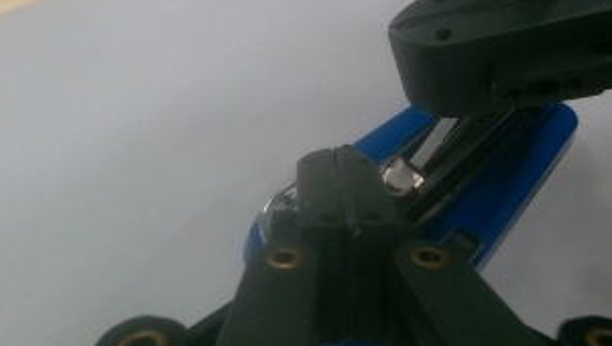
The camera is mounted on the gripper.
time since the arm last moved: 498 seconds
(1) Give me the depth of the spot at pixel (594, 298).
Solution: 13.7 centimeters
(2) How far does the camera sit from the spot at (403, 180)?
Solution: 11.6 centimeters
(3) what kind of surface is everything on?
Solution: it's a plain, pale grey or white surface.
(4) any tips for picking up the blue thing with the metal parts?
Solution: grip it gently by its blue outer body and keep clear of the metal parts inside.
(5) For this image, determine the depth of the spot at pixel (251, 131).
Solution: 17.1 centimeters
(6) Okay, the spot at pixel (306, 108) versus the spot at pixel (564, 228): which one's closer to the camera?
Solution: The spot at pixel (564, 228)
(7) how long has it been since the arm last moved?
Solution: 498 seconds
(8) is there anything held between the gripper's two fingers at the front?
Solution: nothing, they look shut together
